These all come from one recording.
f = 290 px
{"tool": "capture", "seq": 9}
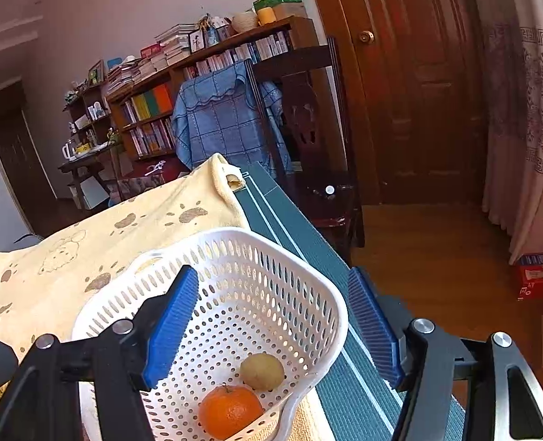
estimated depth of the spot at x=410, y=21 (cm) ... 97.3
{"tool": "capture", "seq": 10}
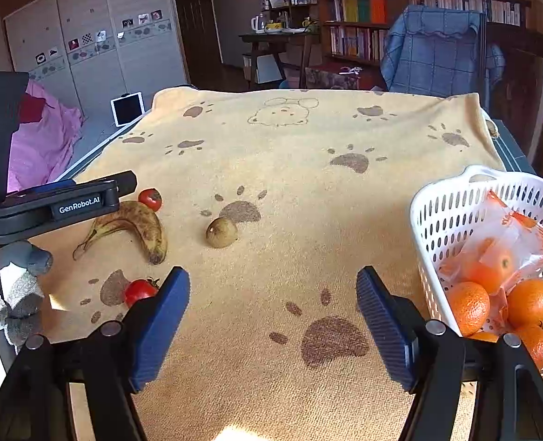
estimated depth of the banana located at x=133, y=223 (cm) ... 26.6
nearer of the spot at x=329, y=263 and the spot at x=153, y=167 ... spot at x=329, y=263
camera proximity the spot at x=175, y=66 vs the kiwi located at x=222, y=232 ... kiwi located at x=222, y=232
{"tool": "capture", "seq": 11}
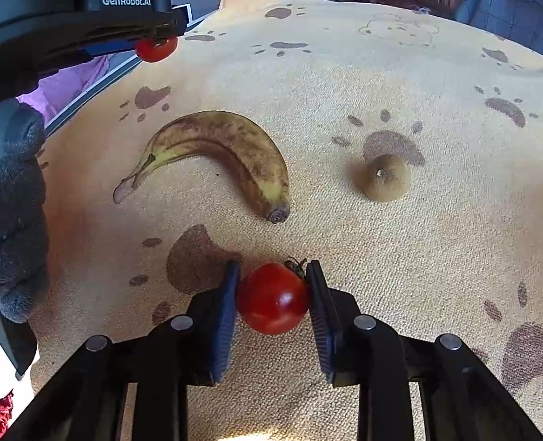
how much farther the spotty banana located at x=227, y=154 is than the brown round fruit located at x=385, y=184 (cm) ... 2.5
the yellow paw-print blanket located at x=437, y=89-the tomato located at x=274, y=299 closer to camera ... tomato
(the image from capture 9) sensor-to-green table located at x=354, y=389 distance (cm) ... 16.7
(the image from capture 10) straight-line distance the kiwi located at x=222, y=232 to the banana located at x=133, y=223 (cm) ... 9.8
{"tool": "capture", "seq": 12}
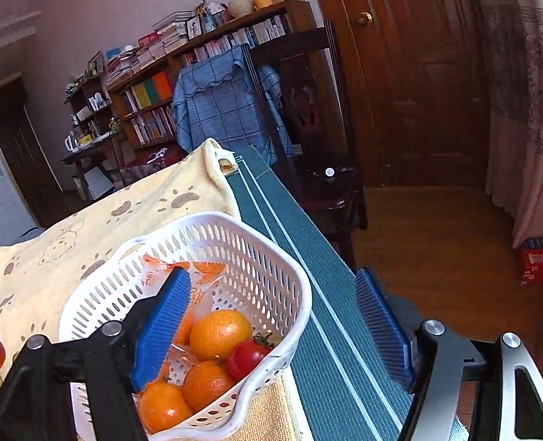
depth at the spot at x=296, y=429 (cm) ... 13.8
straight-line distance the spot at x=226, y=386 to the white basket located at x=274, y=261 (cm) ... 8.3
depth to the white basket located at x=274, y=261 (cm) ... 17.7
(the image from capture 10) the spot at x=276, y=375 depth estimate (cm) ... 16.9
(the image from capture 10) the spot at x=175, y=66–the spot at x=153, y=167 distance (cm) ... 365.2
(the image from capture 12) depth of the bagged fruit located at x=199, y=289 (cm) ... 19.1
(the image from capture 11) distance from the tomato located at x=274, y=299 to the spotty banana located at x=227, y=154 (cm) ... 9.8
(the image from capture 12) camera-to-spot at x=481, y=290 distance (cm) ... 81.8
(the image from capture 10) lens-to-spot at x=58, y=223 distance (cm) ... 13.1
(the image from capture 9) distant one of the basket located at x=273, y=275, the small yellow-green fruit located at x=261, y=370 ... basket
